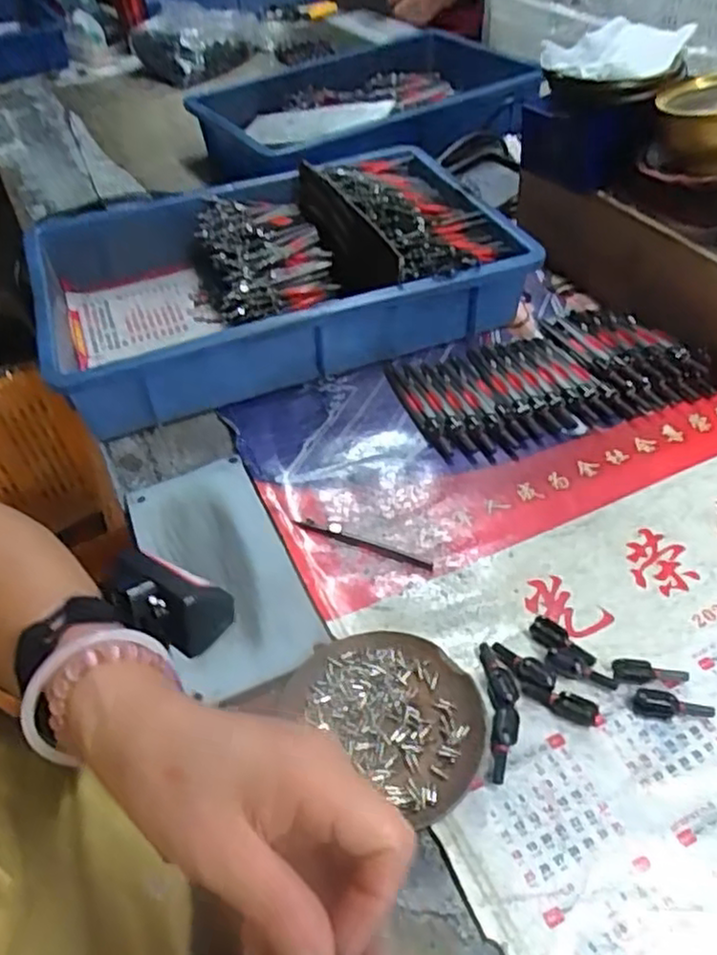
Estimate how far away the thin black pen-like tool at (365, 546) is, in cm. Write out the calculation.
Edges: (295, 520), (433, 567)
Actual span across the view: about 10.4 cm
Span in pixels = sqrt((433 - 295)^2 + (567 - 520)^2) = 146 px
Focal length: about 710 px
Distance = focal length * actual span / span in pixels = 710 * 10.4 / 146 = 50.6 cm
